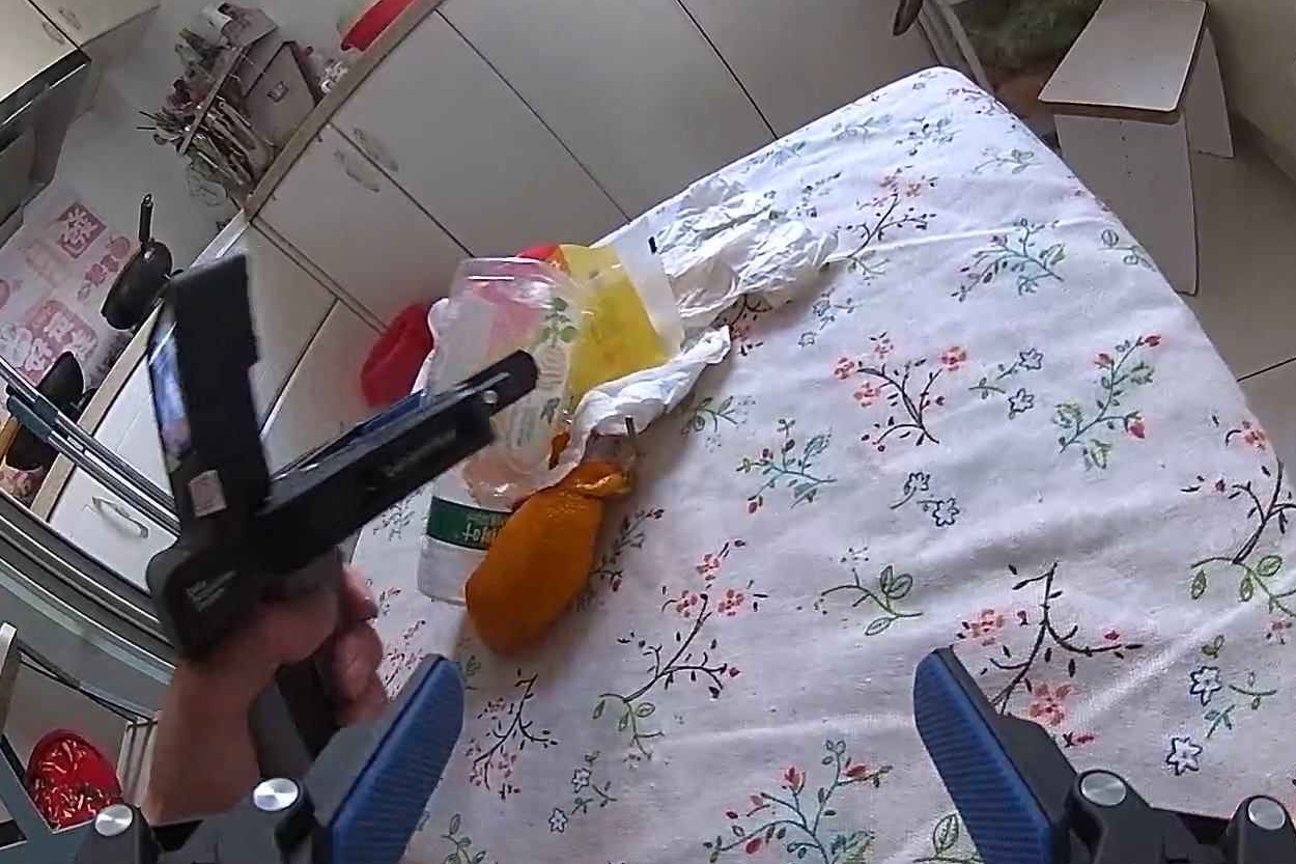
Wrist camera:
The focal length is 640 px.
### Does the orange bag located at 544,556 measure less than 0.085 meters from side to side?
yes

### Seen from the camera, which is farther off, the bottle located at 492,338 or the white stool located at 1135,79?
the white stool

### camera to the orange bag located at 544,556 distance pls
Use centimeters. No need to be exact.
approximately 26 centimeters

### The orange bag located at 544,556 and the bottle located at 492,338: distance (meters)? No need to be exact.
approximately 0.10 meters

